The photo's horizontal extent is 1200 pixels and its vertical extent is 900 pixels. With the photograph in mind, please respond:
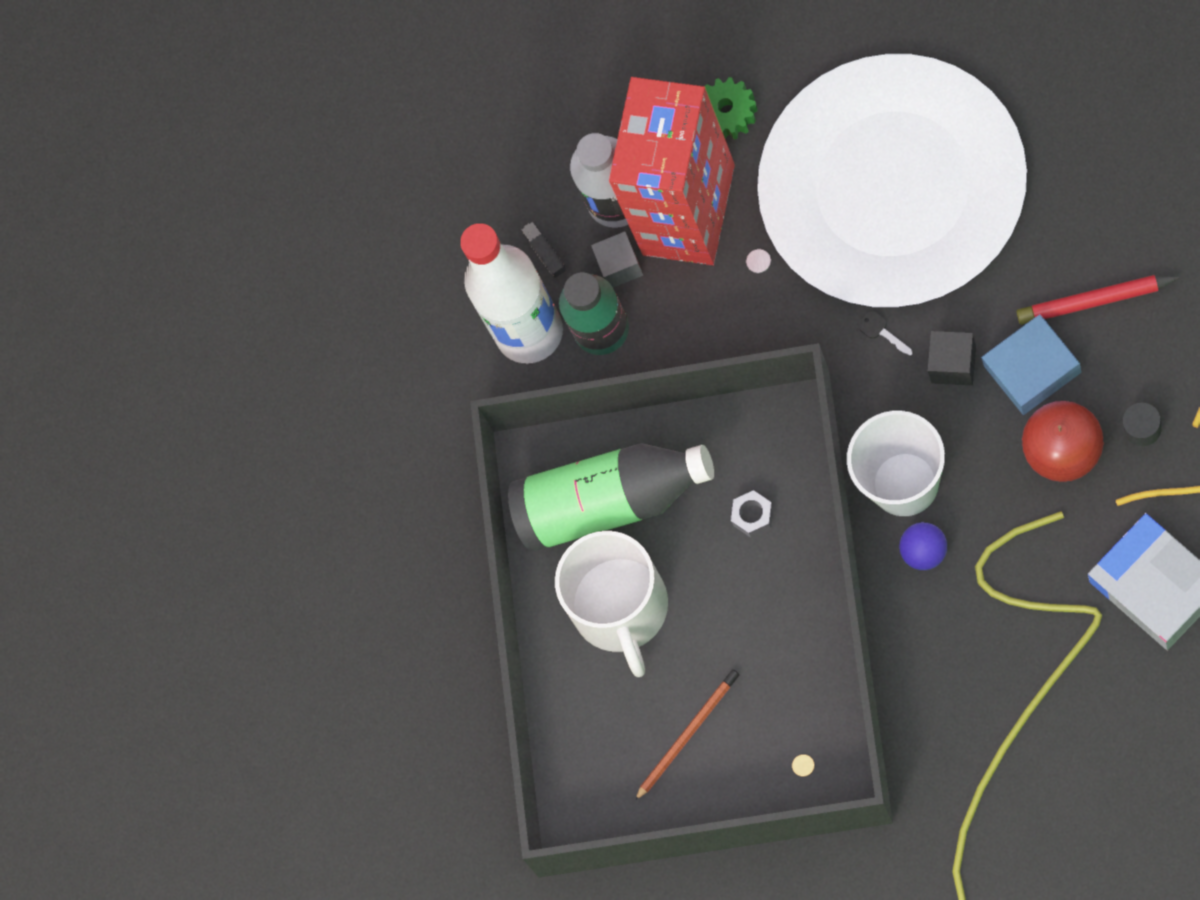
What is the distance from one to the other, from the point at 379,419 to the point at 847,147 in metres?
0.470

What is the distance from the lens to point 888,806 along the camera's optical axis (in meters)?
3.763

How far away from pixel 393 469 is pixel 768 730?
1.334 feet

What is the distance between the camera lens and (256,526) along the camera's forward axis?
3951mm

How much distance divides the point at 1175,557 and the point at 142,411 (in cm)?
91.3

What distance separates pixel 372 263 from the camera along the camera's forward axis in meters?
4.006

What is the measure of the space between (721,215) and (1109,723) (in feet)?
1.842

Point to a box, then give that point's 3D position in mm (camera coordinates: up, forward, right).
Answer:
(672, 170), at (232, 3783, 60)

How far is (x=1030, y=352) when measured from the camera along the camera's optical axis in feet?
12.645

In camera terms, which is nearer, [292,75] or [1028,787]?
[1028,787]

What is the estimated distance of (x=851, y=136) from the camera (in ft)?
13.001

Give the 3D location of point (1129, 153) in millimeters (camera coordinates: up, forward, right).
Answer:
(255, 3920, 455)

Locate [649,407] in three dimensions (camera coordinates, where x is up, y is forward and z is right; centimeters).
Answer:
(3.6, 392.1, 4.3)

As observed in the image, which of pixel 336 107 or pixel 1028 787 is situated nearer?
pixel 1028 787

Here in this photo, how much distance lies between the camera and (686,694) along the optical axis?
384.0 centimetres

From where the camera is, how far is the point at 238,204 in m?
4.043

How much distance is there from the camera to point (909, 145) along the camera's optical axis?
3951 mm
